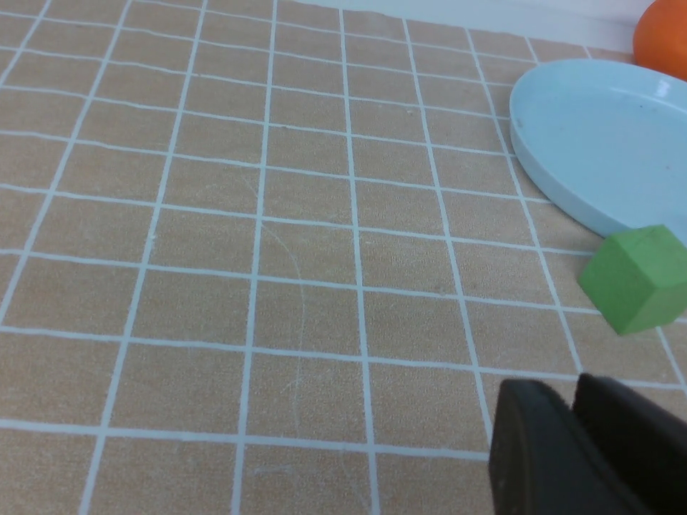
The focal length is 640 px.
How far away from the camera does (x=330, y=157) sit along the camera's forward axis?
13.88 inches

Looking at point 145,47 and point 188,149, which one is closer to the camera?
point 188,149

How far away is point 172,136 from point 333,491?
0.671ft

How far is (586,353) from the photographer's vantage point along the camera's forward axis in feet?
0.955

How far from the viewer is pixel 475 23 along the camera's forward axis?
49.8cm

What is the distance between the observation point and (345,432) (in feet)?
0.783

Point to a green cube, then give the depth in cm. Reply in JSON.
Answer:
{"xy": [642, 277], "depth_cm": 28.5}

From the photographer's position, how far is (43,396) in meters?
0.223

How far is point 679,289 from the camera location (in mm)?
290

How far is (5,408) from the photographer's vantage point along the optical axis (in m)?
0.217

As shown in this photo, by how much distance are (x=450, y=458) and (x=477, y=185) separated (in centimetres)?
16.9

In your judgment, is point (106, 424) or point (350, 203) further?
point (350, 203)

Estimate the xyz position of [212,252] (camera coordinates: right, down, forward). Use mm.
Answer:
(-59, -2, 286)

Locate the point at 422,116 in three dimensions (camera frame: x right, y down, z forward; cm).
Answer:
(4.8, -8.6, 39.8)

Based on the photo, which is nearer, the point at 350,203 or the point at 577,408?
the point at 577,408

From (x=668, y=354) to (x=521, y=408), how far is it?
0.231 metres

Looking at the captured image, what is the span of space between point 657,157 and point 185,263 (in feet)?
0.994

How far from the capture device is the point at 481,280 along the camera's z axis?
31.0 centimetres
